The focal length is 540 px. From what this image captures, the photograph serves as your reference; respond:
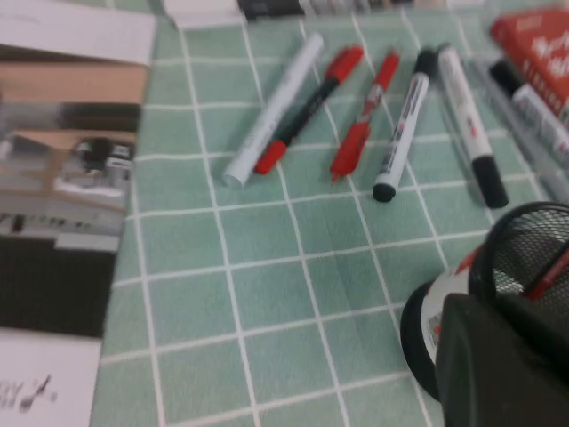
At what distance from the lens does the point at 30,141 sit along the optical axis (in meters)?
0.33

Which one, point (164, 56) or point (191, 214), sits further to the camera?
point (164, 56)

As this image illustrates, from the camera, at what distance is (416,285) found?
0.34 m

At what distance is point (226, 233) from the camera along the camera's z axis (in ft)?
1.09

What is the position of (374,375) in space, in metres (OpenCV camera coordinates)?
(0.055, 0.090, 0.312)

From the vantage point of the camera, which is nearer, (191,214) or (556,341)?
(556,341)

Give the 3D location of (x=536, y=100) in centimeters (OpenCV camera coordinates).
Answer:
(20.4, -9.5, 43.1)

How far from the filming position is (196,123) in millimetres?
365

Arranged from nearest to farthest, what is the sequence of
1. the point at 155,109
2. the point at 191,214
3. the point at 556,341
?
the point at 556,341, the point at 191,214, the point at 155,109

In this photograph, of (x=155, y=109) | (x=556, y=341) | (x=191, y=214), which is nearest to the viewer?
(x=556, y=341)

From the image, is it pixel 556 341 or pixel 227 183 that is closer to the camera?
pixel 556 341

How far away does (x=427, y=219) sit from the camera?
36.9 cm

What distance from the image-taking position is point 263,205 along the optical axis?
347mm

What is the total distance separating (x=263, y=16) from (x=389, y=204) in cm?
17.9

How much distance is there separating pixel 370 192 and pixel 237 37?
0.16m

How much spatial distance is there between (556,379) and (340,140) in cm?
31.3

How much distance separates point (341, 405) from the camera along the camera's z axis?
30.0 centimetres

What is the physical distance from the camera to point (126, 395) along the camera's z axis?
279 mm

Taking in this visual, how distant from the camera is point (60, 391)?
0.894ft

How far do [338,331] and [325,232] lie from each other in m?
0.07

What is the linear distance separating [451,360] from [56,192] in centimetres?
27.2

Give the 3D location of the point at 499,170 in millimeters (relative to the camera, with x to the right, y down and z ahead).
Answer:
(164, -37, 404)

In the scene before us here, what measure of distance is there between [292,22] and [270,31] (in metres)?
0.02
